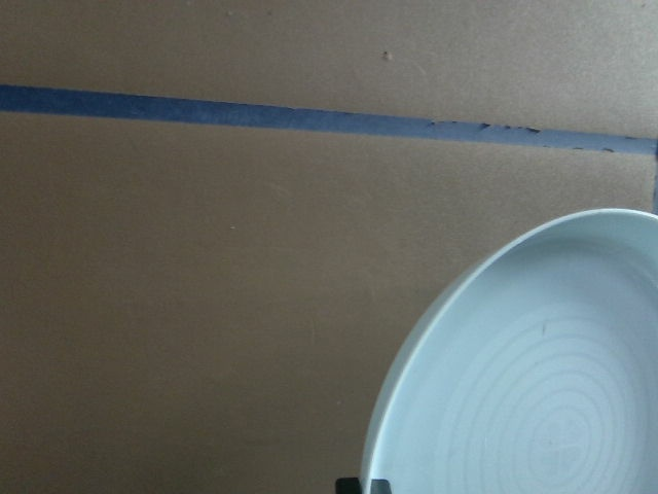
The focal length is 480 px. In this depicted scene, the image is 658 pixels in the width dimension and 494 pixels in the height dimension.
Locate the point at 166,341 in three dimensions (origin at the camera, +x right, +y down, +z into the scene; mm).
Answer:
(-72, 38, 214)

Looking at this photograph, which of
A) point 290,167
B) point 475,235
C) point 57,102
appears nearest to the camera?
point 57,102

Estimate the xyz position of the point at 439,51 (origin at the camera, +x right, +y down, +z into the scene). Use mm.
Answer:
(55, -101, 241)

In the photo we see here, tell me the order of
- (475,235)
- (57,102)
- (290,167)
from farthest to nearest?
1. (475,235)
2. (290,167)
3. (57,102)

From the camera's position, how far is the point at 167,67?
0.201 metres

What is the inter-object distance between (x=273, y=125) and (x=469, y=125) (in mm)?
103

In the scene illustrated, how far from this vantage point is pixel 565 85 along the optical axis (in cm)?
26.5

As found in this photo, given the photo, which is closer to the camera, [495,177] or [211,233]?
[211,233]

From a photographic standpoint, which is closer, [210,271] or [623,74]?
[210,271]

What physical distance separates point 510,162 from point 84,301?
218 millimetres

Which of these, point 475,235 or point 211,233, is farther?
point 475,235

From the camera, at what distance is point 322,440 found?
0.241 m

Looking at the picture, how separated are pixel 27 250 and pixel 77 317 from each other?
1.30 inches

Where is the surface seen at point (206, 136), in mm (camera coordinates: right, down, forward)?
(-53, -51, 210)

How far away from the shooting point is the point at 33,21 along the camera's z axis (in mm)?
184

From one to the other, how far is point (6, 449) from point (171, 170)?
0.133m

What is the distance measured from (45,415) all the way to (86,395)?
17 mm

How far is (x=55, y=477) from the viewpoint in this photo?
205mm

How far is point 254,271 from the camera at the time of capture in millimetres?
223

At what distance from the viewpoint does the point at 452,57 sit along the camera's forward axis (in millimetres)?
243

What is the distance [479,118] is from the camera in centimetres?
25.2

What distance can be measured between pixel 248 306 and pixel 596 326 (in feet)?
0.484

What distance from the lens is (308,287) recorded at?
23.2 centimetres
